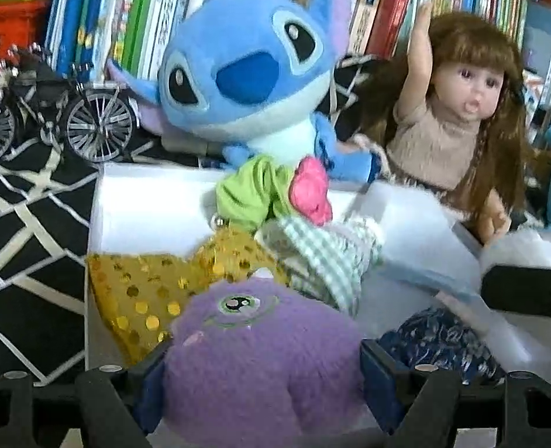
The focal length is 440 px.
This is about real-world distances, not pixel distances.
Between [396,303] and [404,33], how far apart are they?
0.312 m

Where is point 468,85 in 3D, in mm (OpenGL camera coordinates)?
(181, 132, -370)

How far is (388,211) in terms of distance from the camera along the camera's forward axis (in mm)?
334

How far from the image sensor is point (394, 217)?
33.5cm

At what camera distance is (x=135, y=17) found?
0.377 meters

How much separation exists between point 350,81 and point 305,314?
1.207 ft

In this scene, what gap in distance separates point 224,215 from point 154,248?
53mm

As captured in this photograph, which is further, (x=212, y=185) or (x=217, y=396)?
(x=212, y=185)

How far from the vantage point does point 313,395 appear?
0.119m

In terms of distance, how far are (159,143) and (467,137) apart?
31.1 cm

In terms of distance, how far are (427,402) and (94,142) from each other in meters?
0.375

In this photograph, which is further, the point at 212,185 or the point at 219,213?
the point at 212,185

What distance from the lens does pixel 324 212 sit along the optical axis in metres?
0.293

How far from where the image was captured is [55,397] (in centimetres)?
7.9

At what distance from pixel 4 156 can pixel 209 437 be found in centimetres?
34.9

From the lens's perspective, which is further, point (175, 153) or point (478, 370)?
point (175, 153)

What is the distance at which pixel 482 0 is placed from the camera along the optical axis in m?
0.492

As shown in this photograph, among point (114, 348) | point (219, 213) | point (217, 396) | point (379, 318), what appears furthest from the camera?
point (219, 213)

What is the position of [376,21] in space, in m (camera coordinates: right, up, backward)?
(0.114, 0.230, -0.450)

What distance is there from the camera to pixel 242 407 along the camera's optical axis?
114 mm

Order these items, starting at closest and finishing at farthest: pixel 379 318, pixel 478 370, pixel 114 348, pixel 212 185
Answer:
pixel 114 348 → pixel 478 370 → pixel 379 318 → pixel 212 185

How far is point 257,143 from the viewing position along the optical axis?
364 mm

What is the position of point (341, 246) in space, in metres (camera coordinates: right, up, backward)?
(0.039, -0.013, -0.257)
